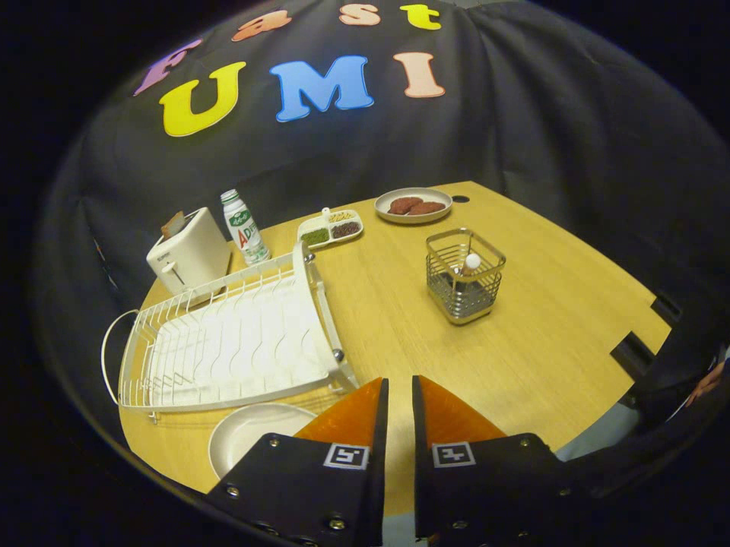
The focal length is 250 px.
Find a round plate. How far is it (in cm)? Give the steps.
Location: (429, 194)
Edges: (374, 205), (451, 205)
Apparent span = 451 - 374 = 77 px
Physical span ≈ 20.7 cm
Depth = focal length × physical span / apparent span = 250 × 20.7 / 77 = 67.2 cm
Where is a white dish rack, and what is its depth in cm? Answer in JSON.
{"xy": [239, 350], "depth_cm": 29.9}
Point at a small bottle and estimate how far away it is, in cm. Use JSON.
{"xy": [239, 221], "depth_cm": 38.8}
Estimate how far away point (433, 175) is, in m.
0.909
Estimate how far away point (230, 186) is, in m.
0.601
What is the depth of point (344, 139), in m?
0.690
